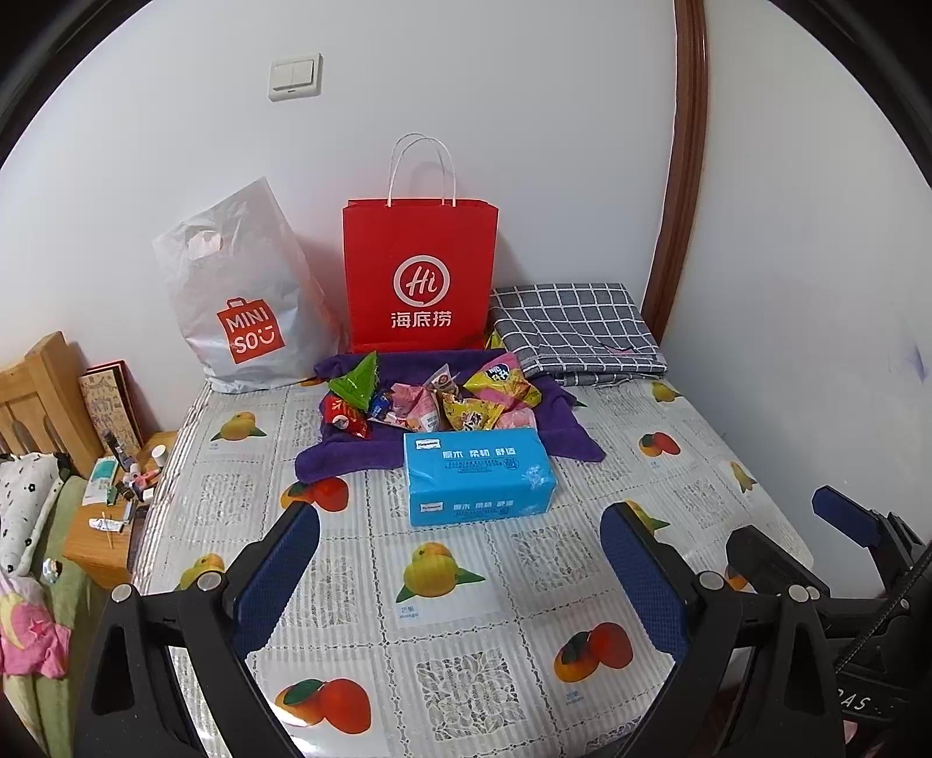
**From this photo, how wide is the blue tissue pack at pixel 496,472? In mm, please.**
98 mm

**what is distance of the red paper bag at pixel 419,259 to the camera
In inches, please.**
19.4 in

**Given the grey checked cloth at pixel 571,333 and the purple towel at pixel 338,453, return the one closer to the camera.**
the purple towel

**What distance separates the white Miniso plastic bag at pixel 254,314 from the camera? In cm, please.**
44.7 cm

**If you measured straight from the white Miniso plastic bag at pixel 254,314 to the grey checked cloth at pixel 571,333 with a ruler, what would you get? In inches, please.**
21.3 in

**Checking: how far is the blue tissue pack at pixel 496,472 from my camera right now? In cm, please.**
36.1 cm

